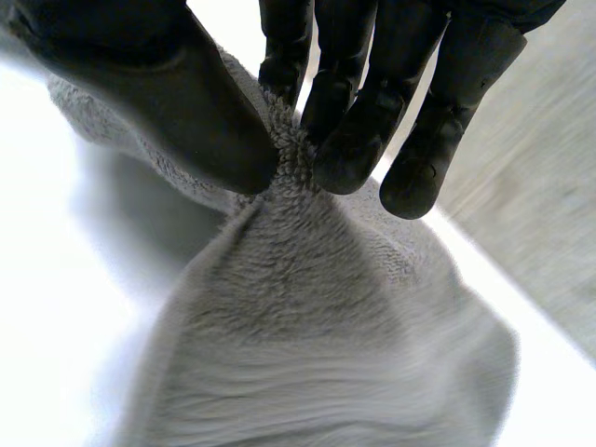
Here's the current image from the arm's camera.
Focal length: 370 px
From the camera, how far is the point at column 506, row 203? In centimeters, please.
56.8

Please tell me the depth of the point at column 528, row 403 as seen from the camera. In centimeters, please.
36.2

At what distance from the camera does the point at column 550, row 377 appear? In centimeters, please.
41.8

For this image, is the point at column 529, row 207 less than 40 centimetres away from the camera?
No.

what is distance of the point at column 575, row 244 to the camera
In centimeters, please.
50.5

